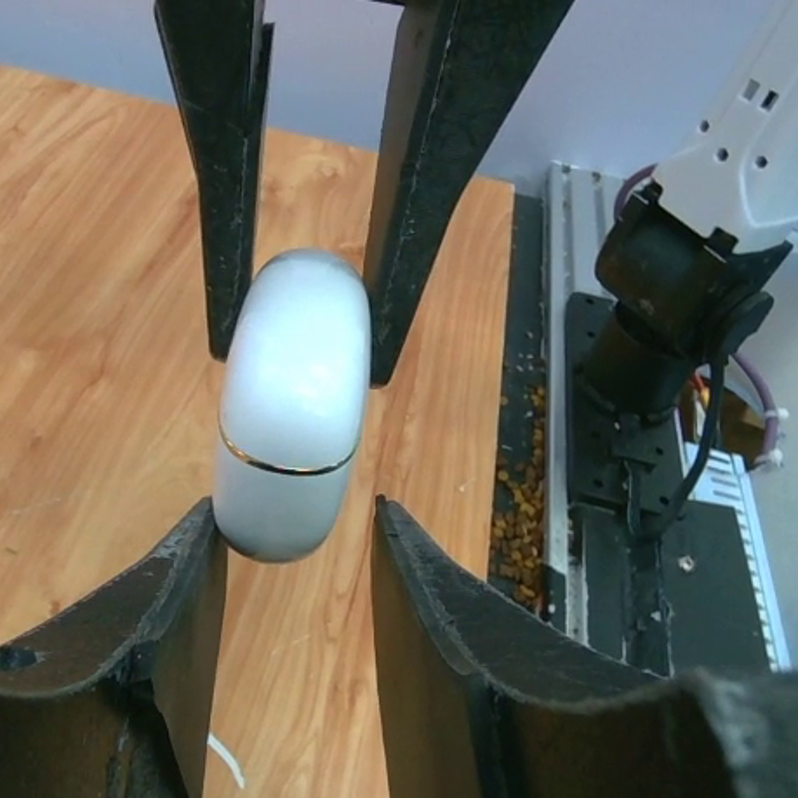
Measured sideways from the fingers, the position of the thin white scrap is 0.034 meters to the left.
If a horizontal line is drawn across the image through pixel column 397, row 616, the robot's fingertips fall above it.
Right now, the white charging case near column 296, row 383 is 0.048 meters from the gripper tips.
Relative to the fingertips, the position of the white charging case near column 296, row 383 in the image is higher.
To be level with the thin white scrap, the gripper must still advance 0.012 meters.
